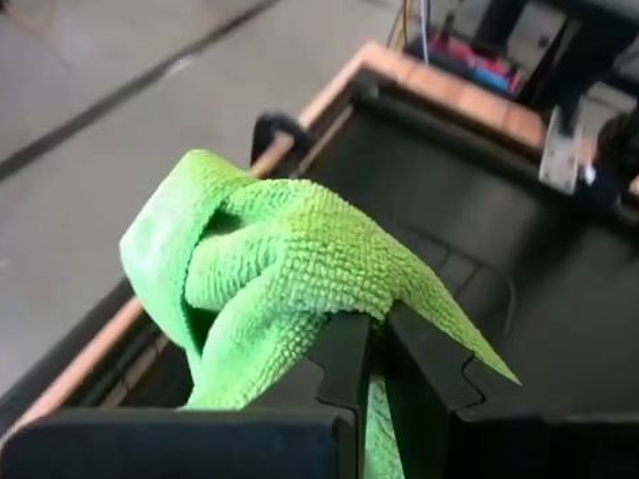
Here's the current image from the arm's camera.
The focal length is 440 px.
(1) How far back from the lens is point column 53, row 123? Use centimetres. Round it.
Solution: 168 centimetres
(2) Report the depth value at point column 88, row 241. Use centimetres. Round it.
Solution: 140 centimetres
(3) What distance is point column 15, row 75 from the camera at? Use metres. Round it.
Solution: 1.80 metres
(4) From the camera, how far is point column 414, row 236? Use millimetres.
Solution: 508 millimetres
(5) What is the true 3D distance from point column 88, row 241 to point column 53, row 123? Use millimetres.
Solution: 593 millimetres
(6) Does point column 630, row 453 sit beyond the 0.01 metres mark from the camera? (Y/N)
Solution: Y
